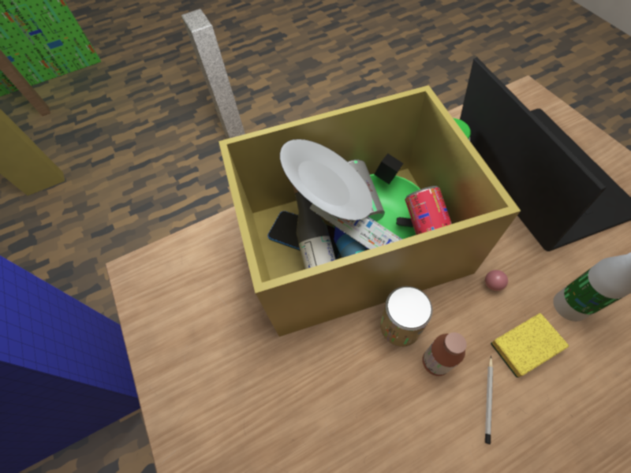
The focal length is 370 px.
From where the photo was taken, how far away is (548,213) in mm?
688

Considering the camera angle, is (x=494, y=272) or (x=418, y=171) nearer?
(x=494, y=272)

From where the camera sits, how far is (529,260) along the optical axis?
0.738 metres

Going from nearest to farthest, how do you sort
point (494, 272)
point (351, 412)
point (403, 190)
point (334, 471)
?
1. point (334, 471)
2. point (351, 412)
3. point (494, 272)
4. point (403, 190)

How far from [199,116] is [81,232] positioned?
0.924 metres

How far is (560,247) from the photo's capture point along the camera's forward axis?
2.439 ft

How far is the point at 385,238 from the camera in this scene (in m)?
0.626

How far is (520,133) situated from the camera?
0.675 meters

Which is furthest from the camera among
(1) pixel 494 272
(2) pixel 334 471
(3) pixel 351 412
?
(1) pixel 494 272

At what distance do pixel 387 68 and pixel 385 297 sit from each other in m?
2.045

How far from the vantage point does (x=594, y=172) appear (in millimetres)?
821

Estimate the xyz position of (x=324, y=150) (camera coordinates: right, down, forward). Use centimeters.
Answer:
(1.7, -16.1, 69.5)

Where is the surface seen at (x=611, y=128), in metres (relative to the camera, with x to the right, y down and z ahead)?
(1.575, -0.577, 1.971)

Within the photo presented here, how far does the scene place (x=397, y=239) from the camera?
0.621 meters

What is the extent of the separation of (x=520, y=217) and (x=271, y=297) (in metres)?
0.567

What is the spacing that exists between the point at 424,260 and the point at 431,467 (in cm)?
32.0

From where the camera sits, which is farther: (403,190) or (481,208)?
(403,190)

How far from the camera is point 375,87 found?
2.252m

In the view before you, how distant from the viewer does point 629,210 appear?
0.766 metres

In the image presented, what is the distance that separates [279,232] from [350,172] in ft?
0.675

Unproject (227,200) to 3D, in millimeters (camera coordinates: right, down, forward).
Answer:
(-448, -183, 1890)

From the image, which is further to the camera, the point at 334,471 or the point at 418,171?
the point at 418,171

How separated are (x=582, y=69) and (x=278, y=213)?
237.2cm
